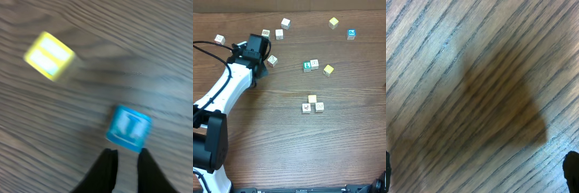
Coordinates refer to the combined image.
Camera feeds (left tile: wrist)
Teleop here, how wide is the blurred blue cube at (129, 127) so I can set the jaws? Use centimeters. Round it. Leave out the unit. 3
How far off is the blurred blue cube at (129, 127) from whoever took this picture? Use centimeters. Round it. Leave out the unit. 14
